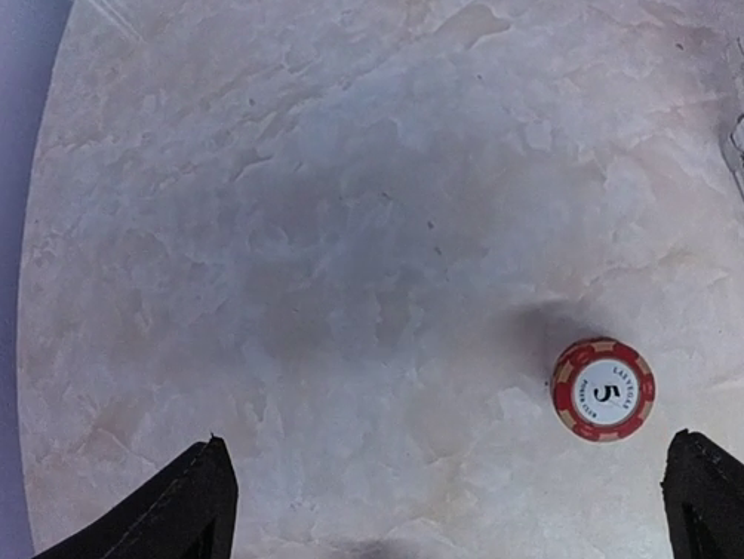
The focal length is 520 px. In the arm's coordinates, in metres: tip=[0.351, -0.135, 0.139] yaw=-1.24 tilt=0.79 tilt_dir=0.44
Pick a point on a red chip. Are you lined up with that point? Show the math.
Red chip: at (602, 383)
Going straight down, the gripper lands at: (482, 422)
Error right in the picture: about 0.049 m
Error up in the picture: about 0.015 m
Picture right, in the arm's axes = (cos(yaw), sin(yaw)) = (cos(-1.24), sin(-1.24)) = (0.325, -0.946)
Picture up, in the arm's axes = (-sin(yaw), cos(yaw)) = (0.946, 0.325)
Move = error right * picture right + error up * picture up = 0.049 * (0.325, -0.946) + 0.015 * (0.946, 0.325) = (0.030, -0.041) m
New position = tip + move = (0.351, -0.135) + (0.030, -0.041) = (0.381, -0.176) m
Distance to move = sqrt(0.030^2 + (-0.041)^2) = 0.051 m
Lined up (within 0.02 m)? 0.051 >= 0.02, so no
